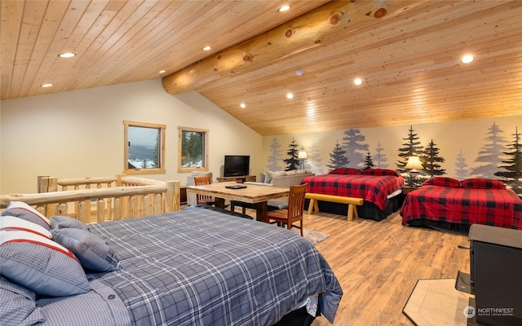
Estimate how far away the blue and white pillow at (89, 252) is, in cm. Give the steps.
Edge pixels: (64, 228), (112, 271)
Actual size ≈ 31.5 cm
Size in pixels = √((112 − 64)² + (271 − 228)²) = 64 px
Focal length ≈ 270 px
Distance from the camera = focal length × actual size ÷ size in pixels = 270 × 31.5 ÷ 64 = 132.9 cm
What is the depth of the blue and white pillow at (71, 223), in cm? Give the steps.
Edge pixels: (50, 224), (86, 225)
Actual size ≈ 22.7 cm
Size in pixels = √((86 − 50)² + (225 − 224)²) = 36 px
Distance from the camera = focal length × actual size ÷ size in pixels = 270 × 22.7 ÷ 36 = 170.2 cm
